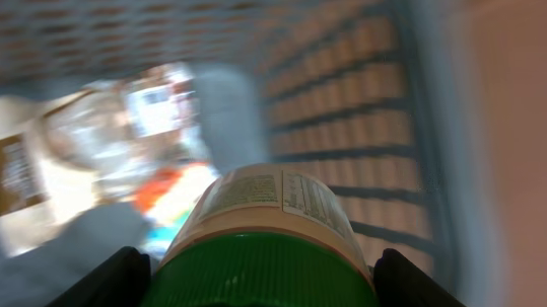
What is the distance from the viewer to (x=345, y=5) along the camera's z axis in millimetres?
247

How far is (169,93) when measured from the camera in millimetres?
354

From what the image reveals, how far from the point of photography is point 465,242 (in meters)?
0.217

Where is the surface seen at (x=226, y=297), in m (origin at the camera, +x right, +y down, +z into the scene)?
(-0.009, 0.028, 0.063)

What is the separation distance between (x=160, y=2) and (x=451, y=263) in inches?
10.78

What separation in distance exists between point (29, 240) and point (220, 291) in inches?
13.54

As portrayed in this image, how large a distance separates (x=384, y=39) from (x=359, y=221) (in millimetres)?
152

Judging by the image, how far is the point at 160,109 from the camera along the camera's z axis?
34.6 centimetres

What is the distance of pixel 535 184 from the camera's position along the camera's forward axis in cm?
52.9

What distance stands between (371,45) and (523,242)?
514 millimetres

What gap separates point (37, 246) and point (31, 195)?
0.060 meters

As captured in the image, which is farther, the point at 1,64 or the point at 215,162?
the point at 215,162

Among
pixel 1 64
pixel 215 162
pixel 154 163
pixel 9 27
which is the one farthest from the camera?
pixel 215 162

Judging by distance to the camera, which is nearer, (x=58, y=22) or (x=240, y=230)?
(x=240, y=230)

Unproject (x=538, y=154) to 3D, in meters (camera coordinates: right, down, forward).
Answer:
(0.400, 0.001, 0.518)

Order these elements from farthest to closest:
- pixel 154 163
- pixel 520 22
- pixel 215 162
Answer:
pixel 520 22 → pixel 215 162 → pixel 154 163

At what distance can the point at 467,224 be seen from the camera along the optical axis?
0.216 meters

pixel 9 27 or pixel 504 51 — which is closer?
pixel 9 27

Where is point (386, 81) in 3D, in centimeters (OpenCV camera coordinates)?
(8.0, -5.2, 24.0)

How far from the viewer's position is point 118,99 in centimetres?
33.3

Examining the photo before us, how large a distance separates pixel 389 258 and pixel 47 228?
34.2 cm

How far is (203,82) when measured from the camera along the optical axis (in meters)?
0.397

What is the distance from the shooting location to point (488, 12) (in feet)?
1.740
